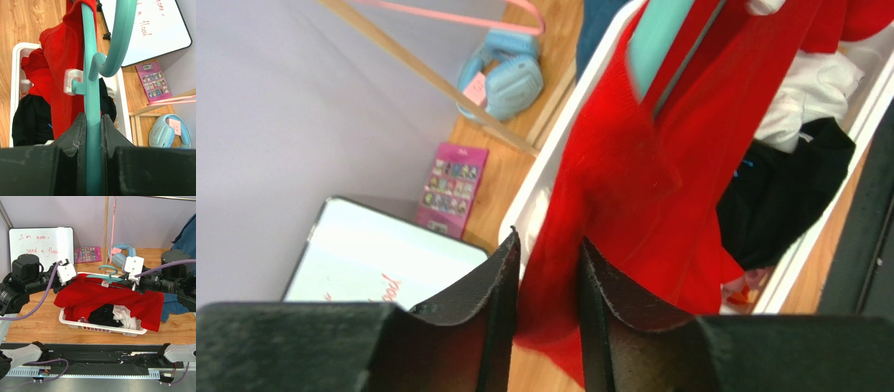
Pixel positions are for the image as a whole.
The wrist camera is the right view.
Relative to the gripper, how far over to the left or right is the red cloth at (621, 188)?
right by 1.0 in
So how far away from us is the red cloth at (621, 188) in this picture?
5.0 in
